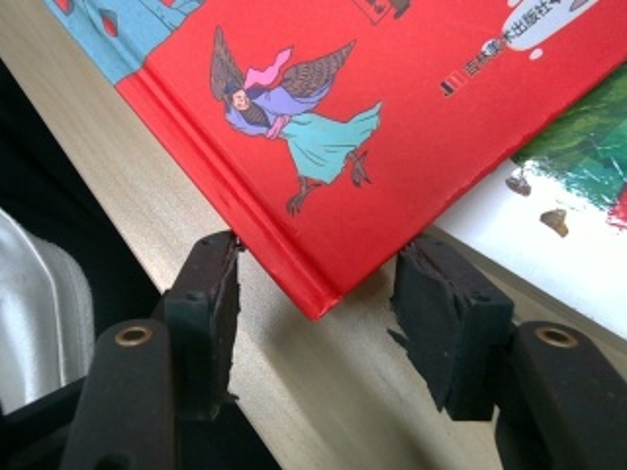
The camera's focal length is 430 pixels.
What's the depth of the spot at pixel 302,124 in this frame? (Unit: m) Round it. Looks like 0.09 m.
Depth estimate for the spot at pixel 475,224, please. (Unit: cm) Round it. Around 9 cm.
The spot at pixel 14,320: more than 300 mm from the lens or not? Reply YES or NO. NO
